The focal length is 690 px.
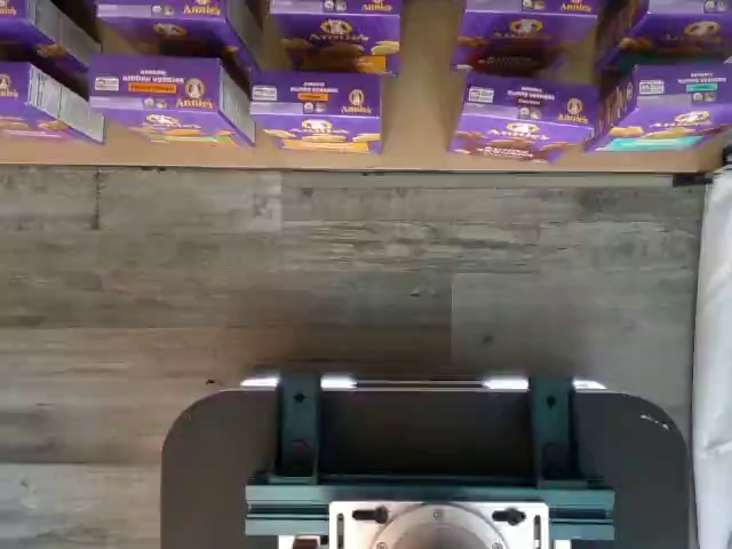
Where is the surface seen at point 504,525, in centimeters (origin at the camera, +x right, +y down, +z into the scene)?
(11.0, 20.3, 59.1)

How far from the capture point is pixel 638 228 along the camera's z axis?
98.4 cm

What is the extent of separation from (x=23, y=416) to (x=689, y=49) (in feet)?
3.374

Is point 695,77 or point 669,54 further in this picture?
point 669,54

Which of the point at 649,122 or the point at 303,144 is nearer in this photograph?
the point at 649,122

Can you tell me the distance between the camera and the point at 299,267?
3.290 feet

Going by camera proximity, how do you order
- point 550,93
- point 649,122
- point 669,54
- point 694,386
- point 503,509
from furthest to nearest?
point 694,386, point 669,54, point 649,122, point 550,93, point 503,509

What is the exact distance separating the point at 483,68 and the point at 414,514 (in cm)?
58.6

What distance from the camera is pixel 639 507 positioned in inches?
25.24

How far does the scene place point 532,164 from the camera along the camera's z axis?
0.930 meters

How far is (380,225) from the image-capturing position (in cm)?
99.8

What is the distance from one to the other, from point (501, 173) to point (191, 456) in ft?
1.899

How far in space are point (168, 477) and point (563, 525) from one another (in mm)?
369

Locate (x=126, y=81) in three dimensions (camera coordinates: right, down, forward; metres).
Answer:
(-0.264, -0.217, 0.734)

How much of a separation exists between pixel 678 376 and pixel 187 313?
71.2cm

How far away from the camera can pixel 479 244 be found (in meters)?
0.992

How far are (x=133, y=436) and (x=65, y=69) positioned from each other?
513 millimetres

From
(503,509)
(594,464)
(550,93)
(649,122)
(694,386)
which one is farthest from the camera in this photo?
(694,386)

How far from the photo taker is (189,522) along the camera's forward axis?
669 millimetres

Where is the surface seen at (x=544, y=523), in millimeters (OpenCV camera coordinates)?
(143, 200, 588)

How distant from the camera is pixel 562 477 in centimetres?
63.0

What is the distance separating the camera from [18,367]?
101.6 centimetres
